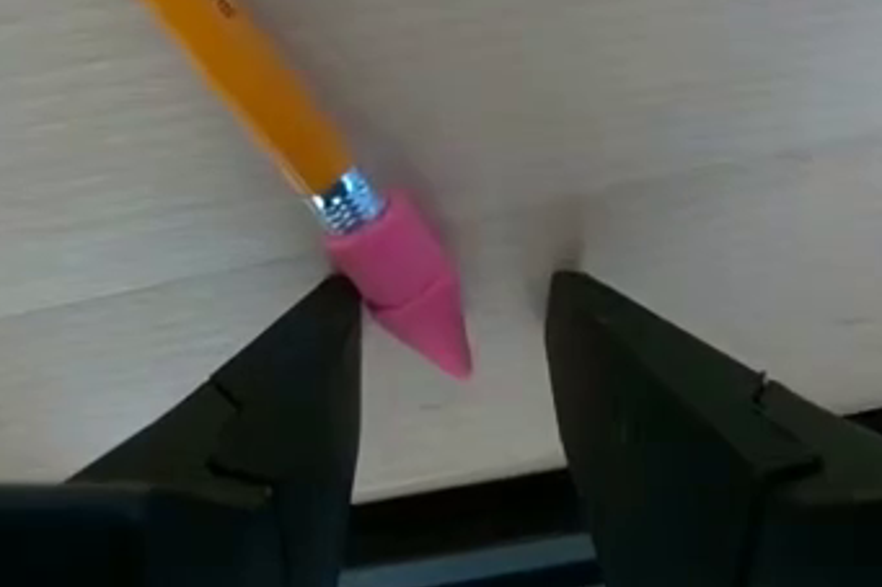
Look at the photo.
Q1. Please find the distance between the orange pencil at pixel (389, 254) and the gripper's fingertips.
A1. 17 mm

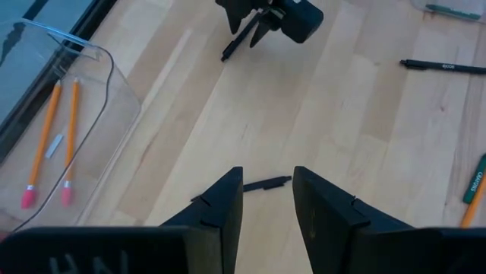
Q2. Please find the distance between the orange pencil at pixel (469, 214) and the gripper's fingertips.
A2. 385 mm

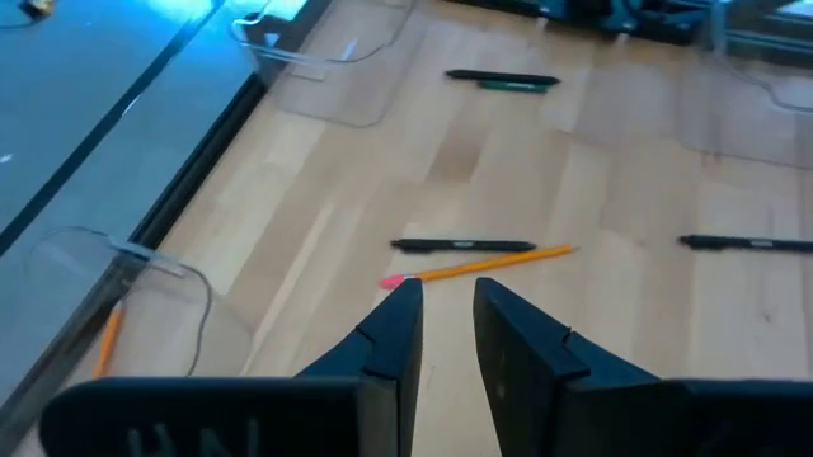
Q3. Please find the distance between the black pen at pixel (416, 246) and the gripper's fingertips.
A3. 307 mm

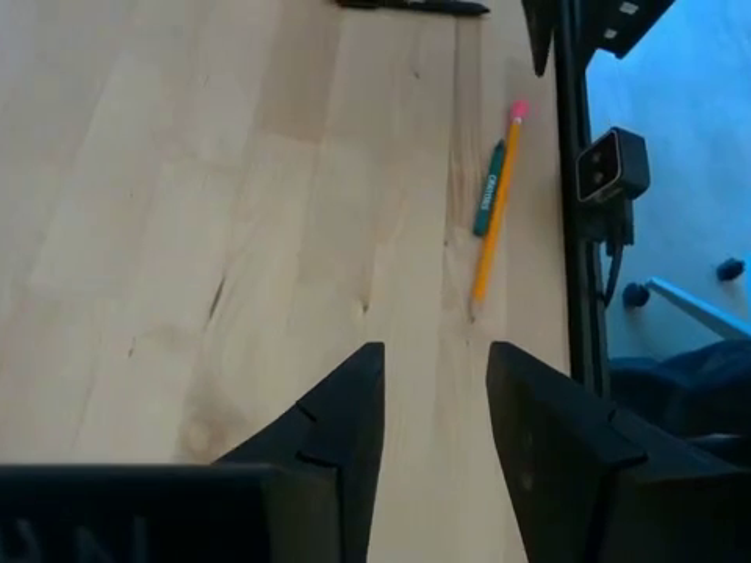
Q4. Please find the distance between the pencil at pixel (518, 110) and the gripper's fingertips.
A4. 357 mm

